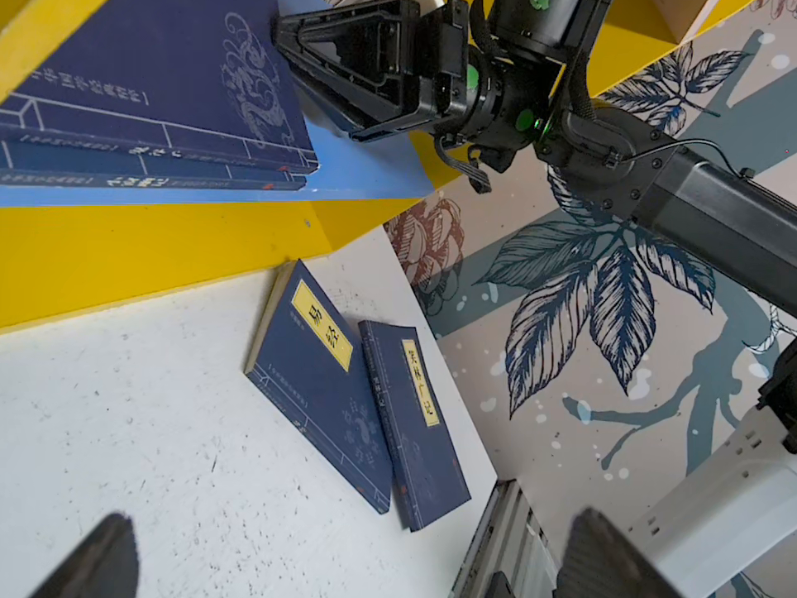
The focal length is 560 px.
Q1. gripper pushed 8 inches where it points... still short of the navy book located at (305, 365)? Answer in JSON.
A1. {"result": true}

